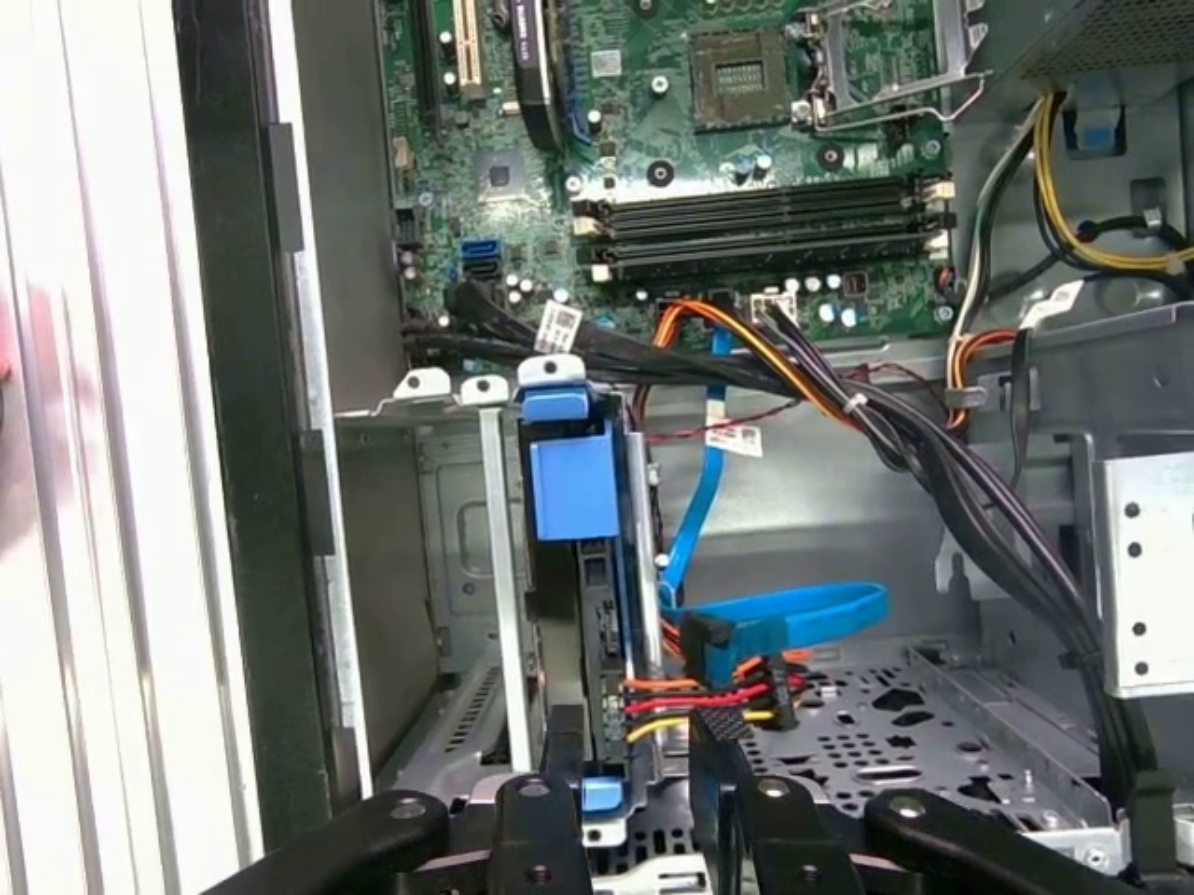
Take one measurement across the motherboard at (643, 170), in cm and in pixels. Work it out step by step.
True span ≈ 24.4 cm
Edge pixels: (394, 170), (948, 170)
Span in the image = 948 - 394 = 554 px
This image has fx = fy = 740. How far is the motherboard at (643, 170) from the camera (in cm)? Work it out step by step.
Distance = focal length · true span / span in the image = 740 · 24.4 / 554 = 32.6 cm
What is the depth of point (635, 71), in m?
0.326
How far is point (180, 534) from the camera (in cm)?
36.2
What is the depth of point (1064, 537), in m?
0.331
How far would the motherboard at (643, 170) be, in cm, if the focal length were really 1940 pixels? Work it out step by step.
Distance = focal length · true span / span in the image = 1940 · 24.4 / 554 = 85.4 cm
